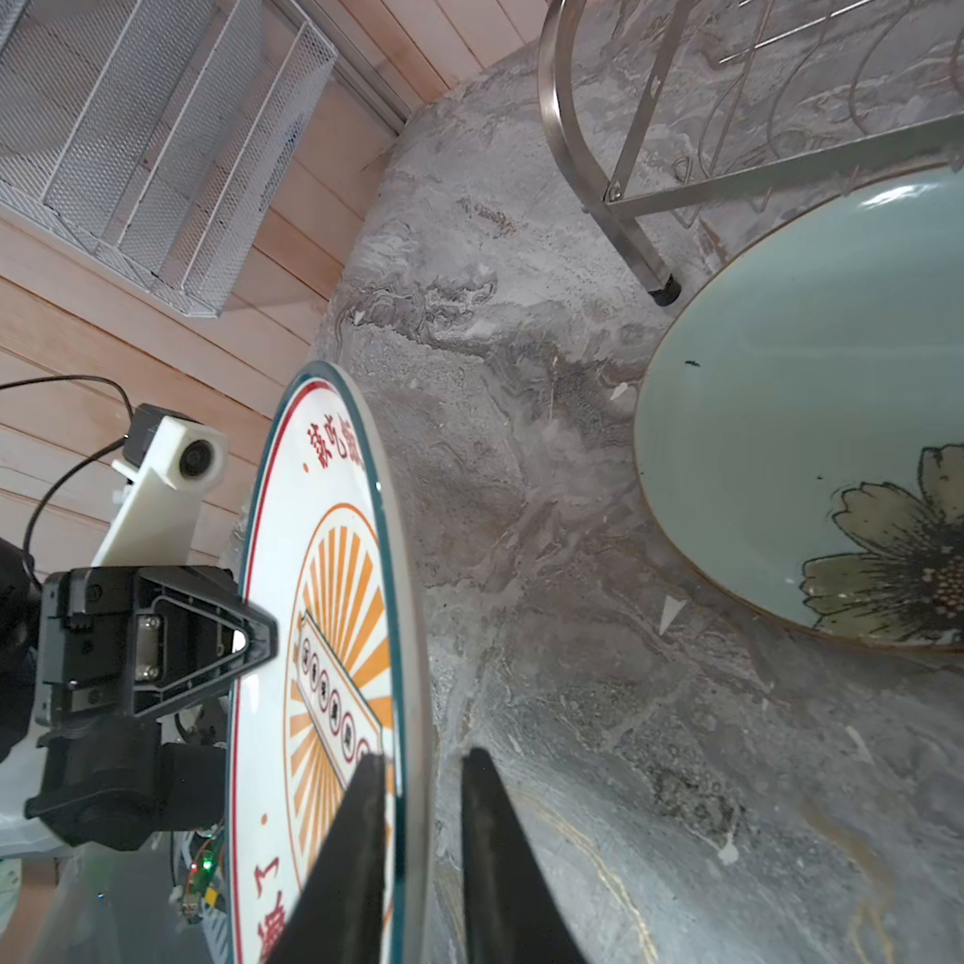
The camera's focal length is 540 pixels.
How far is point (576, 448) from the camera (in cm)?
35.2
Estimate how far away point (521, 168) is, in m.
0.511
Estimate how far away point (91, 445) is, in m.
0.676
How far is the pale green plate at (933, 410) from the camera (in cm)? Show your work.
Physical size ≈ 19.5 cm
Edges: (932, 170), (932, 646)
Size in pixels = 646 - 170 = 476 px
Depth = focal length · physical size / size in pixels = 540 · 19.5 / 476 = 22.1 cm
